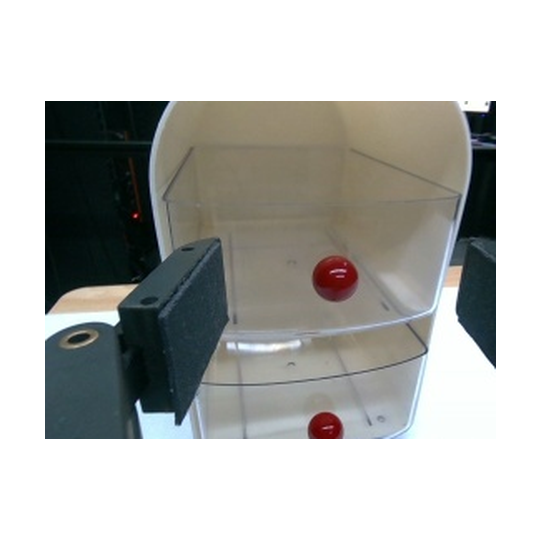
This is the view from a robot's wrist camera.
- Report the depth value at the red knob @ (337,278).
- Roughly 131 millimeters.
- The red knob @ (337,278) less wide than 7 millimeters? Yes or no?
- No.
